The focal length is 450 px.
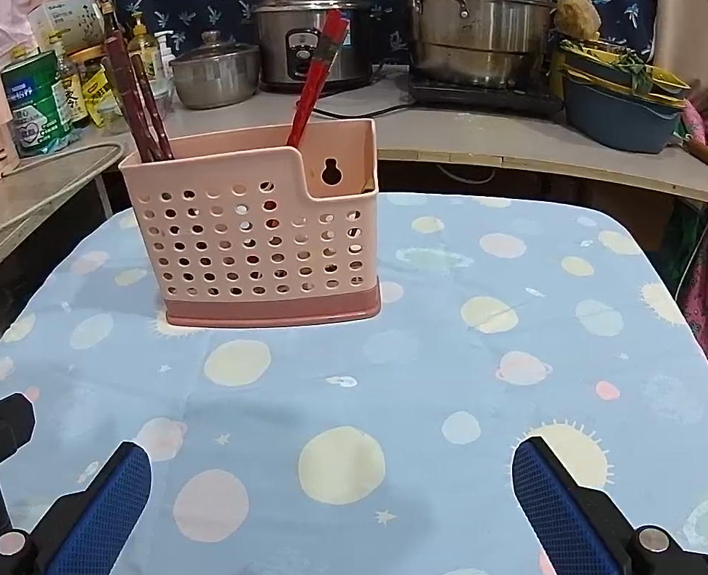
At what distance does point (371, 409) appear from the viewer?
28.9 centimetres

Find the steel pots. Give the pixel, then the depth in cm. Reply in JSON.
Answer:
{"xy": [476, 7], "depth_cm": 61.9}

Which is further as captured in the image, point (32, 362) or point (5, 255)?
point (5, 255)

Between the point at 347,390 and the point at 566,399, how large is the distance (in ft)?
0.508

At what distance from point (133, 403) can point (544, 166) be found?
0.566 meters

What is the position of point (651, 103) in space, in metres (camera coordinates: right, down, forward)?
(0.464, -0.294, 0.550)

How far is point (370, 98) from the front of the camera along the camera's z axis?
0.815 meters

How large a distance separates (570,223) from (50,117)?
89.9cm

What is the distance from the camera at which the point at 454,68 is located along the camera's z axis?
71.5 cm

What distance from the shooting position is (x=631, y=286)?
38.5 cm

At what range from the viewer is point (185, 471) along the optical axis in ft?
0.828

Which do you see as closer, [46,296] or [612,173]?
[46,296]

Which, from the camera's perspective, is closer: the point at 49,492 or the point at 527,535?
the point at 527,535

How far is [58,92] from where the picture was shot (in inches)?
27.12

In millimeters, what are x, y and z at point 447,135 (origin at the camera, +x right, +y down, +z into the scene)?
(139, -226, 635)

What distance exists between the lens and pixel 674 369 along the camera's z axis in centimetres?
29.7

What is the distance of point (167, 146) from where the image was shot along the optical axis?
0.330 m

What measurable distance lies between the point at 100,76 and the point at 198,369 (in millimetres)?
879
